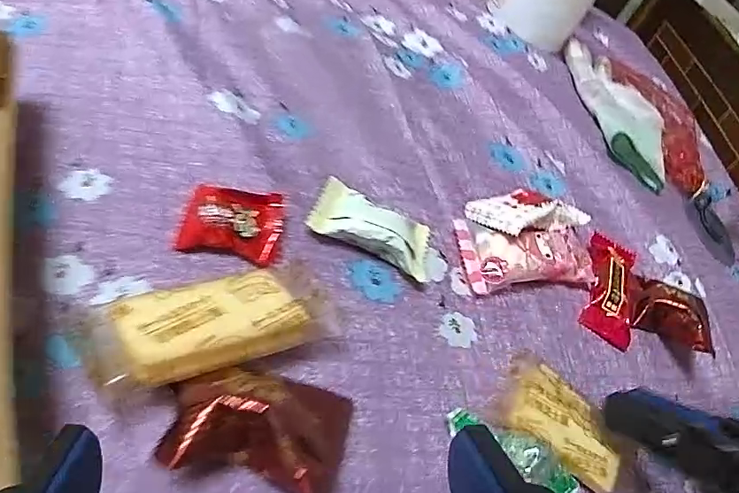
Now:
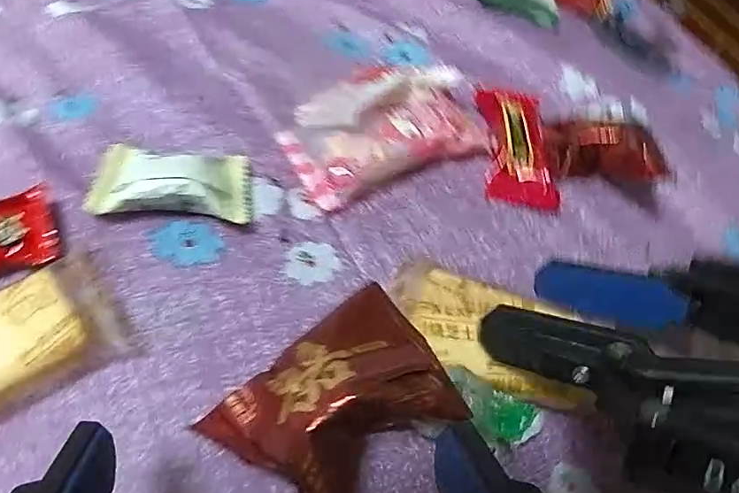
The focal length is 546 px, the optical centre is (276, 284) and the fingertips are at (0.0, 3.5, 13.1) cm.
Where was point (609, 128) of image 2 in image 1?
[680, 295]
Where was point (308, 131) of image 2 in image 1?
[478, 226]
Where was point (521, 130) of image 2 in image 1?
[618, 278]
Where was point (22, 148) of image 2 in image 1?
[249, 145]
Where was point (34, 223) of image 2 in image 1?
[267, 224]
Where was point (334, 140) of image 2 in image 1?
[495, 240]
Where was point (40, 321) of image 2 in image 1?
[263, 305]
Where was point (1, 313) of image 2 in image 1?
[232, 290]
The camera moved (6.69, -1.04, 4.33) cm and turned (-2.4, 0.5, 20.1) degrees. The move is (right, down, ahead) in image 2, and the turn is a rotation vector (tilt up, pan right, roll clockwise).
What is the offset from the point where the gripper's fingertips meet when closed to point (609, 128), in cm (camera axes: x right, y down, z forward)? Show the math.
Match in image 1: (680, 295)
Lens distortion: too large to triangulate
Estimated depth: about 21.5 cm
Right of the camera: about 15.7 cm
Down from the camera: about -7.3 cm
From the fingertips = (right, down, depth) - fingertips = (15.7, -7.3, 21.5) - (0.0, 3.5, 13.1) = (15.7, -10.8, 8.4) cm
Between the fingers? no
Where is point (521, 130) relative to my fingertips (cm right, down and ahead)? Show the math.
Match in image 1: (618, 278)
Lens distortion: too large to triangulate
Estimated depth: about 22.1 cm
Right of the camera: about 11.1 cm
Down from the camera: about -6.9 cm
From the fingertips = (right, down, depth) - fingertips = (11.1, -6.9, 22.1) - (0.0, 3.5, 13.1) = (11.1, -10.4, 9.0) cm
Between the fingers? no
